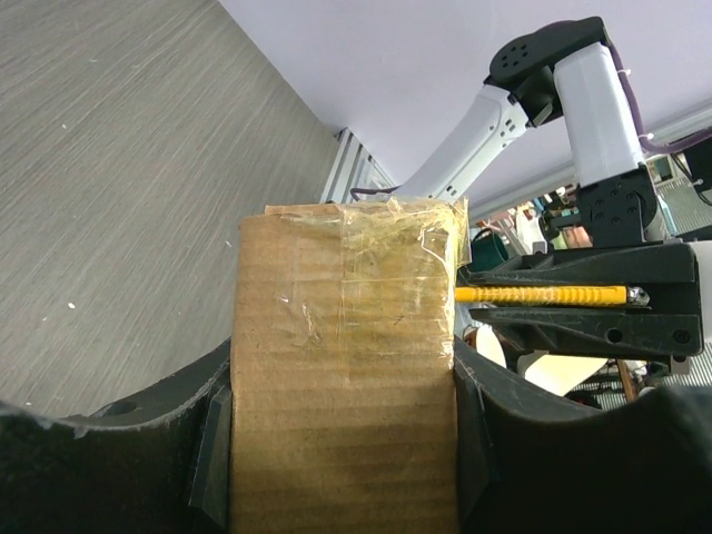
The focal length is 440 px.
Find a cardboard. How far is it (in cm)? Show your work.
Location: (345, 438)
Endpoints: (231, 364), (449, 370)
Apparent span = √((449 − 231)² + (370 − 364)²) = 218 px
Physical span ≈ 4.7 cm
Distance from the camera = focal length × physical span ÷ apparent span = 440 × 4.7 ÷ 218 = 9.5 cm
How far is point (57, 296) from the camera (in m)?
0.351
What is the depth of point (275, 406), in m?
0.092
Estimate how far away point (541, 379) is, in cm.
237.9
